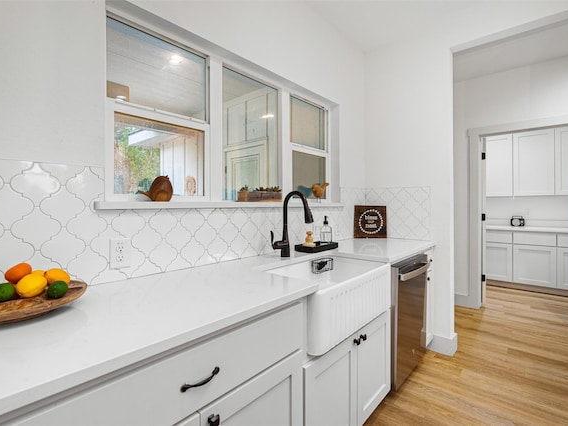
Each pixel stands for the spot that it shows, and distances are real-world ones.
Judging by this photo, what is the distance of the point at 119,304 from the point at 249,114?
146 cm

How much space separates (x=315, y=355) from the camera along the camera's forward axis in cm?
123

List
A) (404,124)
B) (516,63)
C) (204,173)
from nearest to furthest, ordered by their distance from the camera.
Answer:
(204,173), (404,124), (516,63)

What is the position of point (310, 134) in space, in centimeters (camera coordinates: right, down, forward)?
(22, -66, 261)

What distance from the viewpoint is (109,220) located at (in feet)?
4.29

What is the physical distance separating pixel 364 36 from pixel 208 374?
2.93m

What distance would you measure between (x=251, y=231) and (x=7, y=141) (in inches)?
46.1

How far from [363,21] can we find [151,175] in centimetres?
216

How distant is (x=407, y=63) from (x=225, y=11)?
69.7 inches

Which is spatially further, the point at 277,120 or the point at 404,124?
the point at 404,124

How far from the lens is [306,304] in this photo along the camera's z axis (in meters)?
1.23

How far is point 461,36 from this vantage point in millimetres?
2453

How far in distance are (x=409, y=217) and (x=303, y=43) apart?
5.51ft

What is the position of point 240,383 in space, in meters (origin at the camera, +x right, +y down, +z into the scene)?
(-0.13, 0.51, 0.95)

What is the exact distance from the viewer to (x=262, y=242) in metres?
1.99

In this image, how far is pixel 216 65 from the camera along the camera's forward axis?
180 cm

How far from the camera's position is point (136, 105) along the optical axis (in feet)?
4.82

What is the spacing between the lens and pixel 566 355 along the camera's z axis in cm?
250

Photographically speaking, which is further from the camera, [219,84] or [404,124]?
[404,124]

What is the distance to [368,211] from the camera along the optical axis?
2.88 metres

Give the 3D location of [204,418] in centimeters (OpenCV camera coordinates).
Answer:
(-21, 55, 85)

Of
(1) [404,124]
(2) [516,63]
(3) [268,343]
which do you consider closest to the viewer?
(3) [268,343]

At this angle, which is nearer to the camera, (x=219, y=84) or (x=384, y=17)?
(x=219, y=84)
